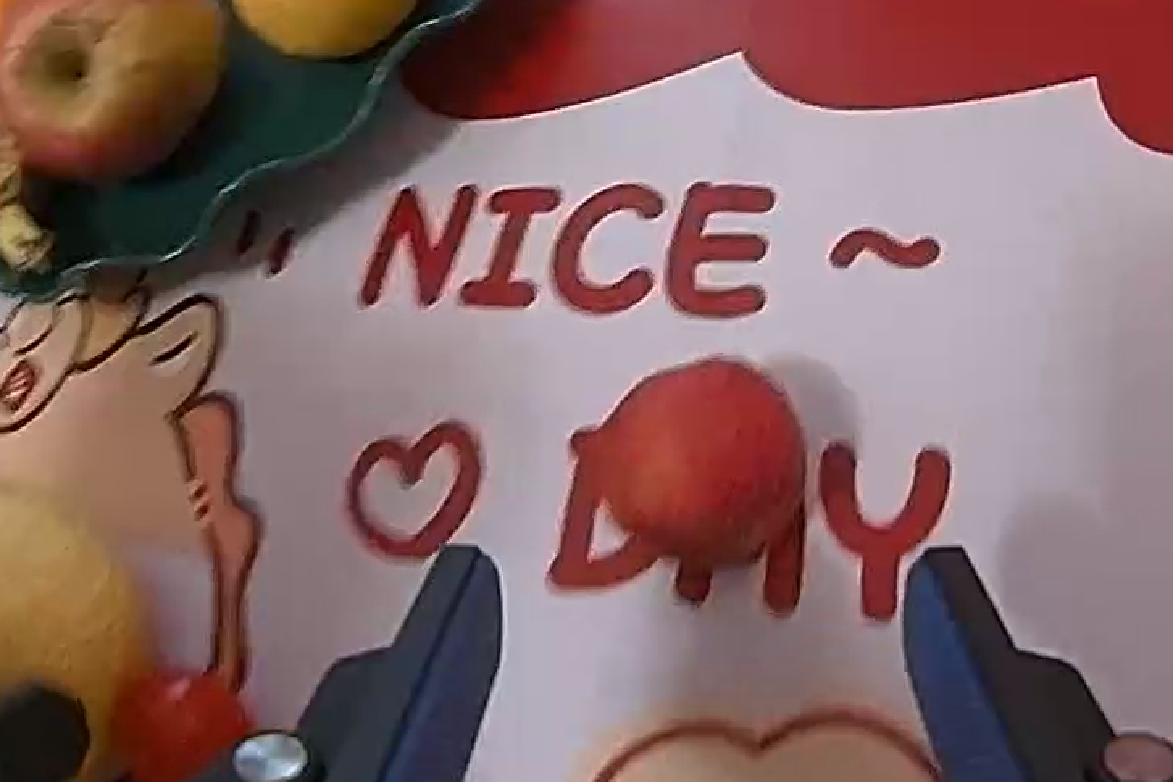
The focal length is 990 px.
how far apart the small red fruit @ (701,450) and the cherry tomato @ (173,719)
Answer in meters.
about 0.109m

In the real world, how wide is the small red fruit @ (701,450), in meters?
about 0.033m

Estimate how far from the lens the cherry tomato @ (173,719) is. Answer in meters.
about 0.149m

